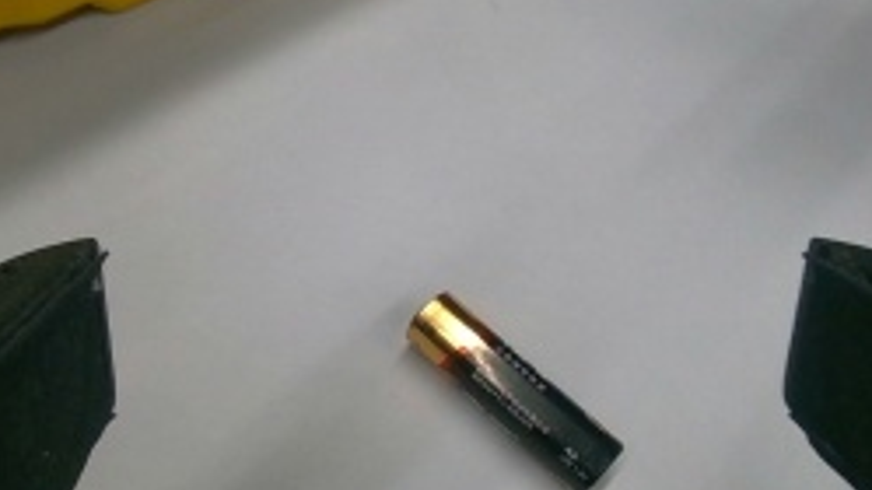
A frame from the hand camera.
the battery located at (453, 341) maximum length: 2 inches
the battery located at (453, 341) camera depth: 6 inches
